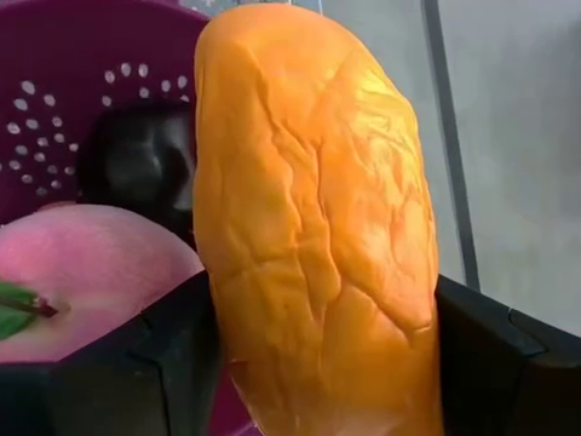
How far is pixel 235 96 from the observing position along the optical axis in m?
0.080

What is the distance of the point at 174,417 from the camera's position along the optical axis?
0.216ft

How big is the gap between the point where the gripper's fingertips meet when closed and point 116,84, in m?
0.103

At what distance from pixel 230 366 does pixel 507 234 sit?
1.885m

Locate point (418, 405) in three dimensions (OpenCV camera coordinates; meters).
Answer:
(0.025, 0.036, 0.077)

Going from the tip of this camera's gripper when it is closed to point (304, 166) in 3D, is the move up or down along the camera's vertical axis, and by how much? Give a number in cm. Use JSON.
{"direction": "up", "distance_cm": 2.8}

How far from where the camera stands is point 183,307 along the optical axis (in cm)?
7.8

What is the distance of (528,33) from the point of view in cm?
181.5

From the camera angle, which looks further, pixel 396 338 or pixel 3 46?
pixel 3 46

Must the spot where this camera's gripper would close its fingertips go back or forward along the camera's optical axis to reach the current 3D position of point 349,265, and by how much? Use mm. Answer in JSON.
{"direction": "back", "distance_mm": 36}

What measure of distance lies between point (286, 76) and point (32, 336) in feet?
0.274

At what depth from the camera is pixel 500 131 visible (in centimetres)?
171.6

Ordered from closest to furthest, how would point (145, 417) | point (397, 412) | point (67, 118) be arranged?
point (145, 417) < point (397, 412) < point (67, 118)

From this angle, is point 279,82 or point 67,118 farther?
point 67,118

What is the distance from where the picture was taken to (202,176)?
0.277ft

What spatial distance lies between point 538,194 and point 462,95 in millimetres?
603

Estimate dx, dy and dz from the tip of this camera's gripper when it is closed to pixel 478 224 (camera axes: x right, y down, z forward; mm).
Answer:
(768, 9, 1530)

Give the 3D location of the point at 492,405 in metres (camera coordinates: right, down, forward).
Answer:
(0.034, 0.032, 0.068)

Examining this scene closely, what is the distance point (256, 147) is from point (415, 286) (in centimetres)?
4.1

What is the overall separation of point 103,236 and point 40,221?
0.060ft

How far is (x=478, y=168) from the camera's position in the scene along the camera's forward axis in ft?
5.415

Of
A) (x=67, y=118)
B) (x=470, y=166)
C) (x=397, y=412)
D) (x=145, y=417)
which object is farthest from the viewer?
(x=470, y=166)

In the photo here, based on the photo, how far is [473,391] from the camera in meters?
0.072

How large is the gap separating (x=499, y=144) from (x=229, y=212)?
74.67 inches

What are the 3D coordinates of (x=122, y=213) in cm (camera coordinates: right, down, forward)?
(-5.1, -0.1, 11.8)

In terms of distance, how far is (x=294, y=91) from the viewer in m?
0.079

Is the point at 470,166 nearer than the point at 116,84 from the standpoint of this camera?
No
